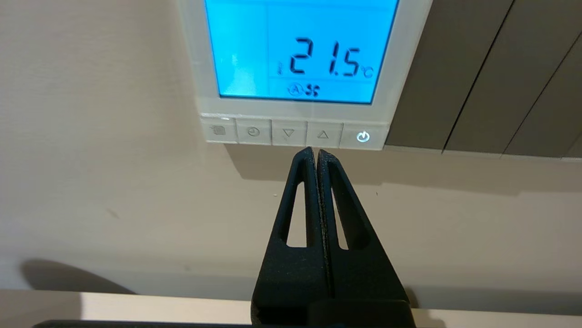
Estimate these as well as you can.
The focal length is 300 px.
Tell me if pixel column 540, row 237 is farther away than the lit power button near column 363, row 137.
yep
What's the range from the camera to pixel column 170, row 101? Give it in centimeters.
15 cm
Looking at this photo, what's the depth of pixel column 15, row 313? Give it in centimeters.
25 cm
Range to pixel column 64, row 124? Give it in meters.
0.16 m
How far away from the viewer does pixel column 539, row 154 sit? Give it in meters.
0.14 m
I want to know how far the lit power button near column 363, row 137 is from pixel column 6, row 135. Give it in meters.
0.20 m
